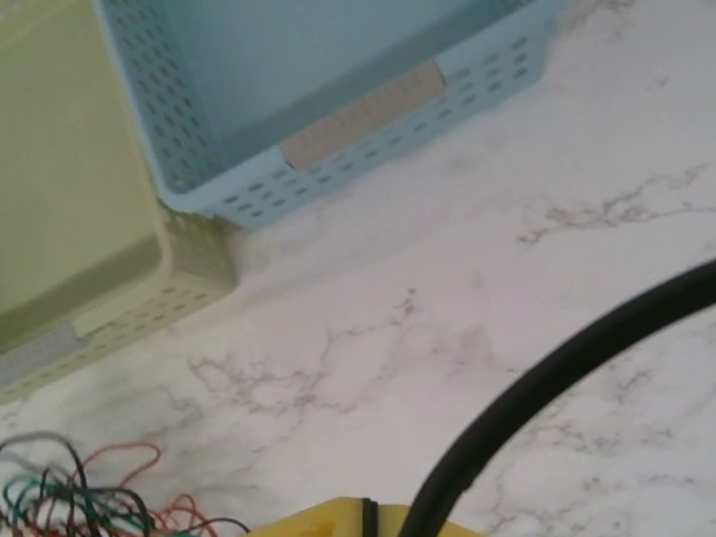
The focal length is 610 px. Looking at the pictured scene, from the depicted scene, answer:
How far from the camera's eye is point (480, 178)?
34.0 cm

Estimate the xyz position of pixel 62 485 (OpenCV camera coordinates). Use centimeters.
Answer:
(-18.6, 13.6, 37.6)

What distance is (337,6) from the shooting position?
38.7 centimetres

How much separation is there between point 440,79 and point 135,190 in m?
0.232

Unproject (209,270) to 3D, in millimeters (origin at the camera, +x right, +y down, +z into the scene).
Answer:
(-82, 2, 338)

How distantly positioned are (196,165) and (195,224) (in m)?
0.033

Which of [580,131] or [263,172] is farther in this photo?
[580,131]

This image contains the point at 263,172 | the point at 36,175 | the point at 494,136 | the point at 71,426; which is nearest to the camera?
the point at 263,172

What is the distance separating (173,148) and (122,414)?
173 mm

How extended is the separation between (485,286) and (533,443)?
0.085 metres

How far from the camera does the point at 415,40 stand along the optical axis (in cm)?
36.6

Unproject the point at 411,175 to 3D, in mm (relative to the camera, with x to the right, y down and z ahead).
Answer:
(31, -53, 353)

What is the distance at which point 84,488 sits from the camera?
37.6 centimetres

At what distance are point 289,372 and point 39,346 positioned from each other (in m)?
0.132

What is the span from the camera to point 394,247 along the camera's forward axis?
348 millimetres

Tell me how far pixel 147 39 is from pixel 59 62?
0.123 meters

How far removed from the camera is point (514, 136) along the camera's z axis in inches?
13.35

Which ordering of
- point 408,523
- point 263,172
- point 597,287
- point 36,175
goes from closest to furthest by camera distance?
1. point 408,523
2. point 263,172
3. point 597,287
4. point 36,175

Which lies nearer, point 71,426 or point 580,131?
point 580,131

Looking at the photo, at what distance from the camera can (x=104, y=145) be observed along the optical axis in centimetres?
42.3

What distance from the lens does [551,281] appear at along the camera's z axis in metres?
0.318

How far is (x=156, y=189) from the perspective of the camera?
0.299 meters

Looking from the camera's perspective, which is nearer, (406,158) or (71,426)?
(406,158)
